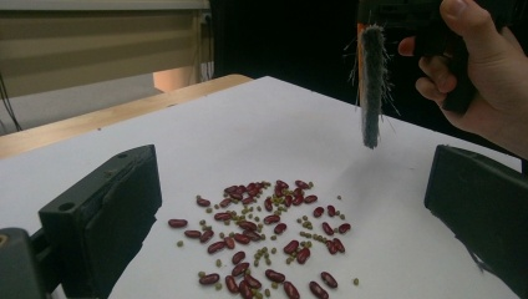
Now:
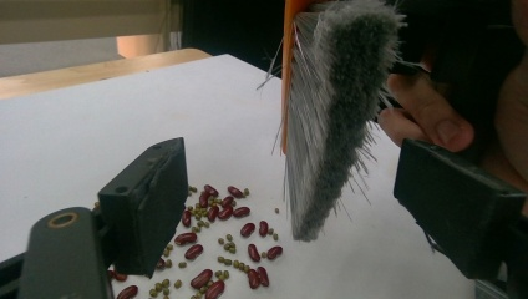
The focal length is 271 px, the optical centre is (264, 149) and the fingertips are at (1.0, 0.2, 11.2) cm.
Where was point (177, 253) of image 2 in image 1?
[267, 230]
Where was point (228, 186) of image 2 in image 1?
[295, 180]
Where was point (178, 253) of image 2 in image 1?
[268, 229]
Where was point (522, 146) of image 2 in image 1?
out of view
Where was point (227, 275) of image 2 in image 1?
[310, 245]
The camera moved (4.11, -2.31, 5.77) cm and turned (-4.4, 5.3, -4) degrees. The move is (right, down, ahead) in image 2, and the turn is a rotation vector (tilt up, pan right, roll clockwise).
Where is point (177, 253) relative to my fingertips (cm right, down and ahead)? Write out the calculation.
In image 1: (267, 230)
Lens distortion: small
Without the rotation = (267, 230) rotated by (4.4, -5.3, 4) degrees = (237, 207)
Shift in x = 237 - 177 = 60 px
Pixels from centre = 237 - 264 = -27 px
Depth = (focal length * move right - pixels from centre * move ahead) / shift = (271 * 4.11 - (-27) * 5.77) / 60 = (1113.81 - (-155.79)) / 60 = 1269.6 / 60 = 21.2 cm
Right of the camera = (x - centre x) * depth / focal length = (177 - 264) * 21.2 / 271 = -6.8 cm
Down from the camera = (y - centre y) * depth / focal length = (253 - 149) * 21.2 / 271 = 8.1 cm
Offset = (right, down, depth) - fingertips = (-6.8, 8.1, 21.2) - (1.0, 0.2, 11.2) = (-7.8, 7.9, 10.0) cm
Is that point where the fingertips would close? no
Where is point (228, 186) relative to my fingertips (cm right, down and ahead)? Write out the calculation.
In image 1: (295, 180)
Lens distortion: small
Without the rotation = (295, 180) rotated by (4.4, -5.3, 4) degrees = (268, 160)
Shift in x = 268 - 228 = 40 px
Pixels from centre = 268 - 264 = 4 px
Depth = (focal length * move right - pixels from centre * move ahead) / shift = (271 * 4.11 - 4 * 5.77) / 40 = (1113.81 - 23.08) / 40 = 1090.73 / 40 = 27.3 cm
Right of the camera = (x - centre x) * depth / focal length = (228 - 264) * 27.3 / 271 = -3.6 cm
Down from the camera = (y - centre y) * depth / focal length = (186 - 149) * 27.3 / 271 = 3.7 cm
Offset = (right, down, depth) - fingertips = (-3.6, 3.7, 27.3) - (1.0, 0.2, 11.2) = (-4.6, 3.5, 16.1) cm
Is that point where the fingertips would close? no
